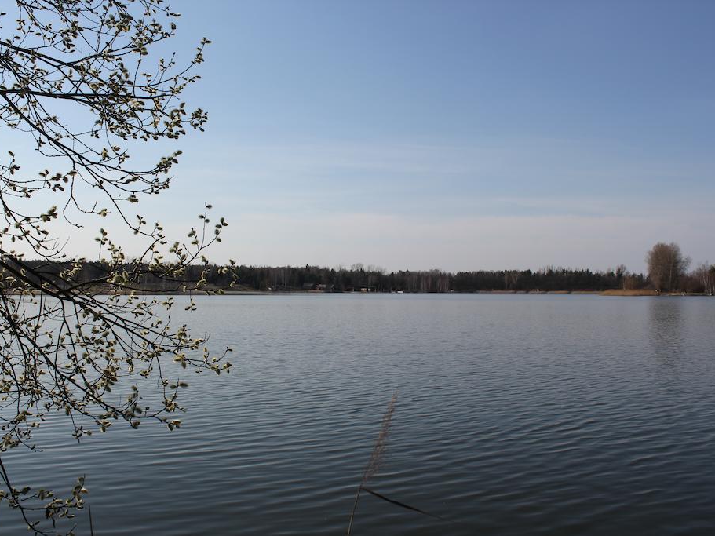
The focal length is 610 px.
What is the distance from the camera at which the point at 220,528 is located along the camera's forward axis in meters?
8.60

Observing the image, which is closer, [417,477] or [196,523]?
[196,523]

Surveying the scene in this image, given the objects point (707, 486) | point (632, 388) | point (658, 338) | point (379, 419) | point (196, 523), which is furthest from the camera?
point (658, 338)

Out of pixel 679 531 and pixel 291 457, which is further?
pixel 291 457

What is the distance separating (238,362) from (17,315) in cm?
1943

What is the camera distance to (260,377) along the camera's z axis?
2089cm

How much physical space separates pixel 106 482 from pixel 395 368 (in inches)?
551

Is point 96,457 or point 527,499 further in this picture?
point 96,457

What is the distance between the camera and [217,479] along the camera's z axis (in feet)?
34.4

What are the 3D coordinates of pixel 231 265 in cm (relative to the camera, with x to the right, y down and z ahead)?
(-114, -2, 556)

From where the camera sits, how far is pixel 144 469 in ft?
36.1

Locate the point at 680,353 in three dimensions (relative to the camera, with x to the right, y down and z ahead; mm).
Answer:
(14594, 3875, 28194)

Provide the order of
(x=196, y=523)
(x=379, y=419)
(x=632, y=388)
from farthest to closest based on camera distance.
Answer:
(x=632, y=388), (x=379, y=419), (x=196, y=523)

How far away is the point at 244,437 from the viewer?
13205mm

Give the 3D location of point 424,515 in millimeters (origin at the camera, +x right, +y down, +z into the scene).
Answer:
(985, 3663, 9123)

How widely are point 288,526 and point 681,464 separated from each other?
7513 millimetres

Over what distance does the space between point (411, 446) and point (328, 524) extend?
414 centimetres

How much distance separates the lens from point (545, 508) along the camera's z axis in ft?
30.8

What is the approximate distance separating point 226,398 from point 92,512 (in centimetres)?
829

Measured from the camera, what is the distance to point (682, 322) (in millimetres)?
48437

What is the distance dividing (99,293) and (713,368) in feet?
79.4

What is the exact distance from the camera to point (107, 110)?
204 inches

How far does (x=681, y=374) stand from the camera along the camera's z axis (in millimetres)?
21920
